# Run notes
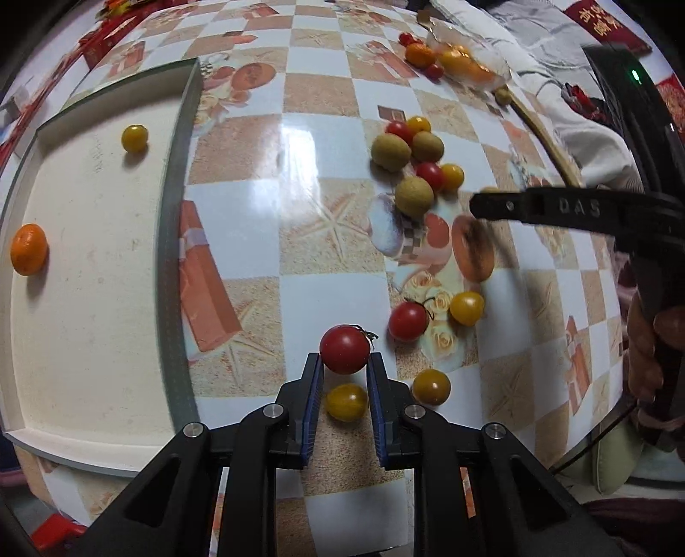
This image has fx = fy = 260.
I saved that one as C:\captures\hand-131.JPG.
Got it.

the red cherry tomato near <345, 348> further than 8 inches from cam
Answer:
no
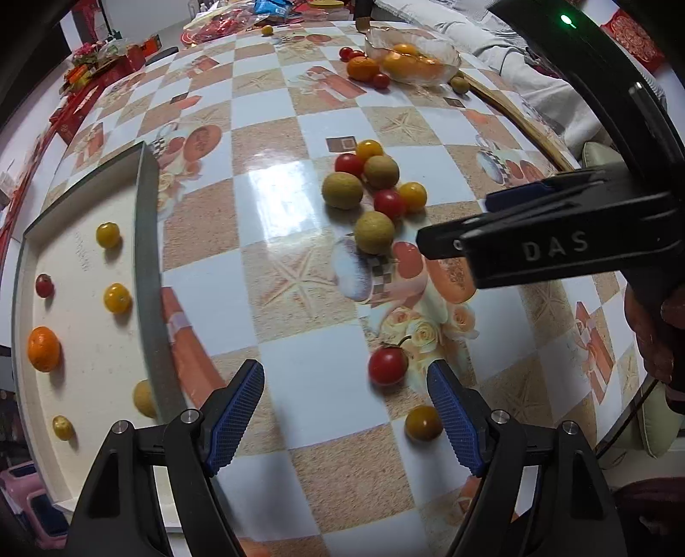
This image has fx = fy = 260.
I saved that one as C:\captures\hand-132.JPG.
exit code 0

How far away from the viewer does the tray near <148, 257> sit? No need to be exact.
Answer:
Roughly 6 inches from the viewpoint.
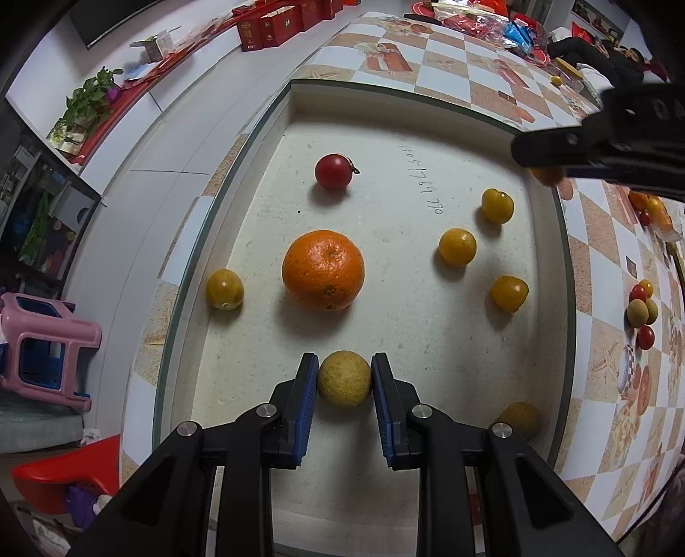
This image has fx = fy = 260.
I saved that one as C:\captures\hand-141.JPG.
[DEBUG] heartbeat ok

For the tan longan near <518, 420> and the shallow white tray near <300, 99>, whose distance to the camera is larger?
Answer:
I'd go with the shallow white tray.
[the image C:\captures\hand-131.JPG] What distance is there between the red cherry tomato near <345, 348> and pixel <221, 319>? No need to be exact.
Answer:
About 3 inches, straight-line.
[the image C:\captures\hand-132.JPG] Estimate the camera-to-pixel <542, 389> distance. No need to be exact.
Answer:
I'd say 6 inches.
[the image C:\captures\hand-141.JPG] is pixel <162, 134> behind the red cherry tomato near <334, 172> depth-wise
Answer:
yes
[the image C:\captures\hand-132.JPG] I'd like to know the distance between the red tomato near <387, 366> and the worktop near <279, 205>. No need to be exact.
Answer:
Looks like 5 inches.
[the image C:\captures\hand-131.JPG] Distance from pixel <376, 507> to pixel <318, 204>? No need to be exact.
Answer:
I'd say 8 inches.
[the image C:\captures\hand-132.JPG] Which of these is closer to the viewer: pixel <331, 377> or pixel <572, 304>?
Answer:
It looks like pixel <331, 377> is nearer.
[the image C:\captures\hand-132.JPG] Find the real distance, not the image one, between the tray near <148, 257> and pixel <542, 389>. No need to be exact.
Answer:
About 12 inches apart.
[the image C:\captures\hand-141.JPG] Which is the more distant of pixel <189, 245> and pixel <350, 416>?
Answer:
It would be pixel <189, 245>.
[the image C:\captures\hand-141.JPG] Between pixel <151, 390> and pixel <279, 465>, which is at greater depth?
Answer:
Pixel <151, 390> lies farther out.
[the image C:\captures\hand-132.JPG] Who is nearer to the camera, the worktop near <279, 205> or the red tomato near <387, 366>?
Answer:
The red tomato is closer.
